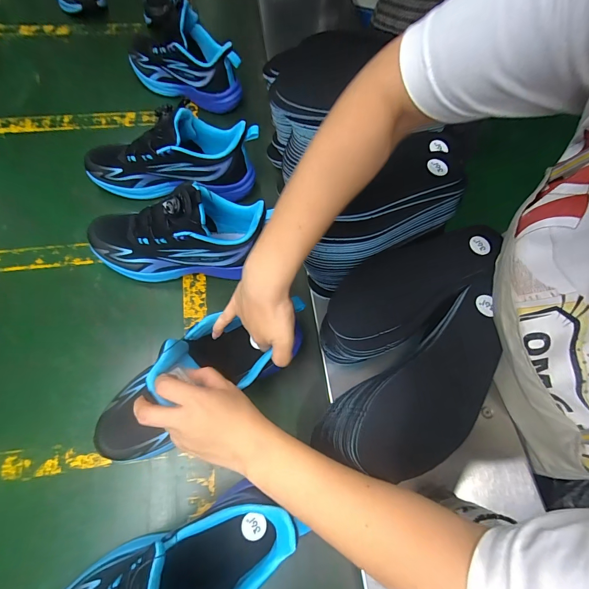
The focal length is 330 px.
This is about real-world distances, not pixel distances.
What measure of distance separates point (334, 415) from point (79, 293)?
42.4 cm

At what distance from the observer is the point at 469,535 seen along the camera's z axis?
8.94 inches

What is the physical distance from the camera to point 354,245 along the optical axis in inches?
15.61

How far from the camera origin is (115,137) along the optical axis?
591 mm

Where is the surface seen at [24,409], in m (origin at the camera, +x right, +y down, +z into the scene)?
(-0.361, 0.154, 0.430)

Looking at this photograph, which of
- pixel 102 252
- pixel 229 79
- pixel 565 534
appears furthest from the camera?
pixel 229 79

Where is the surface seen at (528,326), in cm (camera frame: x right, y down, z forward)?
(17.8, 2.4, 25.2)

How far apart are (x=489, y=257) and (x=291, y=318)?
28.2cm

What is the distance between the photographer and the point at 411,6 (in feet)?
2.47

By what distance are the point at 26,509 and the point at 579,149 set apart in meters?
0.65

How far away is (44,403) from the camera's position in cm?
43.6

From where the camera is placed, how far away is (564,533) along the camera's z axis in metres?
0.20

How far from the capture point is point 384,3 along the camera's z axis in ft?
2.68

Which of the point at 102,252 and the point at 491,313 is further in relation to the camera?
the point at 102,252

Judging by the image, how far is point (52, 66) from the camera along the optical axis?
662 mm

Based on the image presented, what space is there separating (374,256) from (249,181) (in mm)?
260

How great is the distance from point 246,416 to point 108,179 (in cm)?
46.5

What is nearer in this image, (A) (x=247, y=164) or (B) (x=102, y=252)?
(B) (x=102, y=252)

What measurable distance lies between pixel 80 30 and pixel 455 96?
0.90 meters

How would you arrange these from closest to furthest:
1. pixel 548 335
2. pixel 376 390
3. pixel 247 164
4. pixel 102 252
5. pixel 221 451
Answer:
pixel 548 335
pixel 221 451
pixel 376 390
pixel 102 252
pixel 247 164

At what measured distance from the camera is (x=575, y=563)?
18.0 cm

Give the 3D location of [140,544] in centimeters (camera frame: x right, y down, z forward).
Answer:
(-17.5, 28.3, 36.8)

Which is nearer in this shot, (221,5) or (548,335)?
(548,335)
